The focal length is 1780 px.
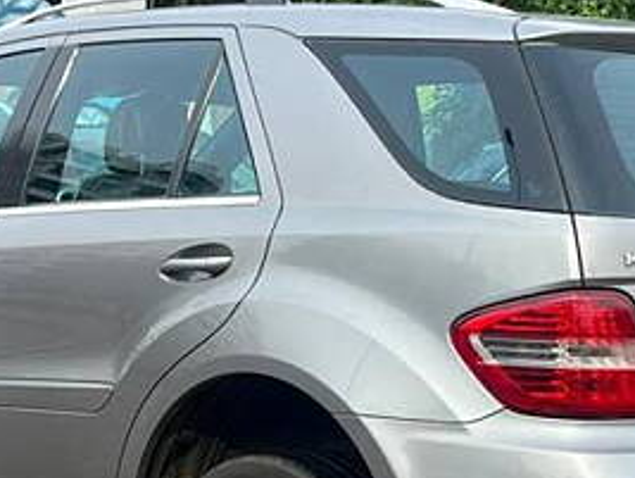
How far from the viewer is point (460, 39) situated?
422 centimetres

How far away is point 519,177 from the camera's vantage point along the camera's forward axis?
12.9ft

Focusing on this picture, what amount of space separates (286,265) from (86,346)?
2.23 ft

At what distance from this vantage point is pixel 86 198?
4765mm

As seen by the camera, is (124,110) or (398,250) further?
(124,110)

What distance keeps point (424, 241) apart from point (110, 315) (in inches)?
37.8

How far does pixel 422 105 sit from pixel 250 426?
896 mm

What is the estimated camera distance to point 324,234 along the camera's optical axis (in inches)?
162

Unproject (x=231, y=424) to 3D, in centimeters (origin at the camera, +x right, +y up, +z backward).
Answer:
(-21, -46, -442)

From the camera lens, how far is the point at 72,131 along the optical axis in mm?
4919

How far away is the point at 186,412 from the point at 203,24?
41.7 inches

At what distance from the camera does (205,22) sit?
4.73 meters

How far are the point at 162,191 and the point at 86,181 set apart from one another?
12.0 inches

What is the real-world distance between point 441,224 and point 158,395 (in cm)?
88

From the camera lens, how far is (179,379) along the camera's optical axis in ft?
14.1

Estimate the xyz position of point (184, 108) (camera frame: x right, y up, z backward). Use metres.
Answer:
(-0.35, 0.34, -4.66)

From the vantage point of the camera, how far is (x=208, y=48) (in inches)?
184

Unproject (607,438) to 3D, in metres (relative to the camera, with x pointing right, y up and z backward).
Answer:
(0.61, -0.42, -3.72)

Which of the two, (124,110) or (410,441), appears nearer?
(410,441)

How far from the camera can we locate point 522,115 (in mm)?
4002

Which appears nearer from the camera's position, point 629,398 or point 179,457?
point 629,398
